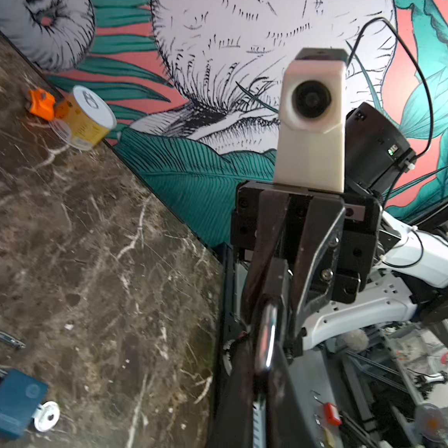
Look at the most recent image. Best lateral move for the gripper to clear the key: right.
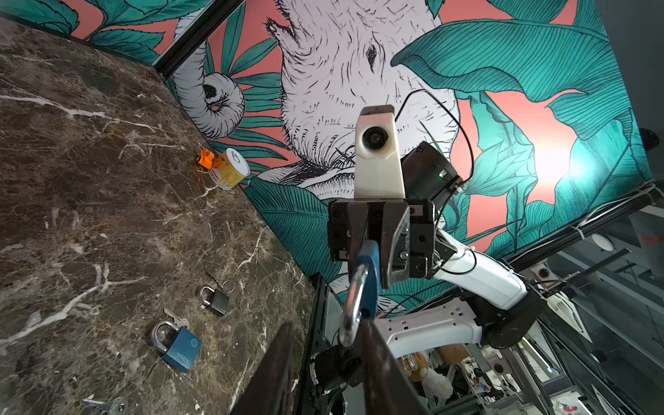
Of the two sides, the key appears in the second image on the left.
